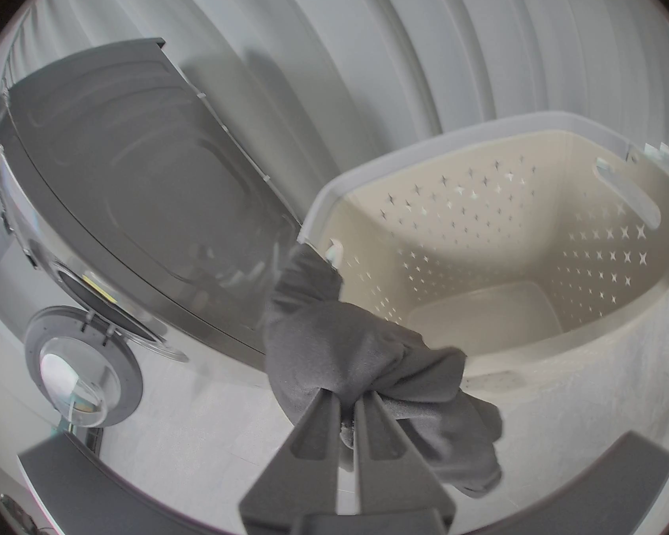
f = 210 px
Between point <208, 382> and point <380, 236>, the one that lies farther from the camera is point <208, 382>.
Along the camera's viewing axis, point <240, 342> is 30.2 cm out.
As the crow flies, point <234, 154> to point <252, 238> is 20.2 cm.
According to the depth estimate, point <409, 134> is 49.3 cm from the camera.
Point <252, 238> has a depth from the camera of 39.3 cm.
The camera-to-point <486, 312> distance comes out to 37.1 cm.
